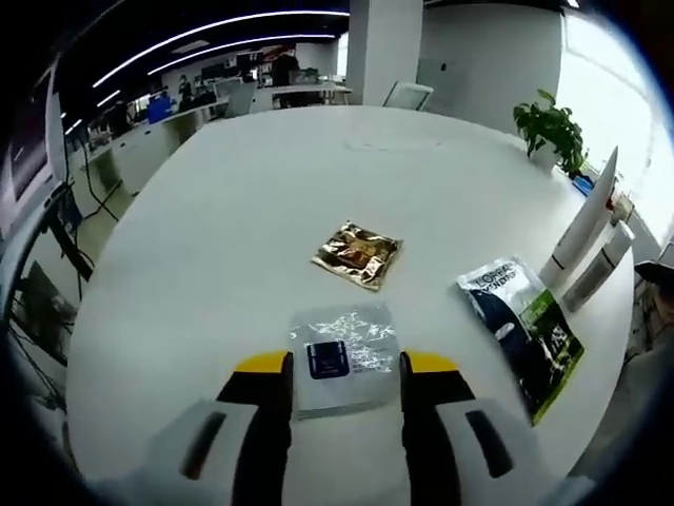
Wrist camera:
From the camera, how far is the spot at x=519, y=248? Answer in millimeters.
Roughly 221 mm.
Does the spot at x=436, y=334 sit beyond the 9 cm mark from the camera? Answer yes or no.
Yes
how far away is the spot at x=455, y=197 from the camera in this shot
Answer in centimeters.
Roughly 29.1 cm from the viewpoint.
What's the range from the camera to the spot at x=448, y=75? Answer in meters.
2.080 m or so.
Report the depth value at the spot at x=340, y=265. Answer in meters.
About 0.194 m.
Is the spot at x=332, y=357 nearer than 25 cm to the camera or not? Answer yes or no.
Yes
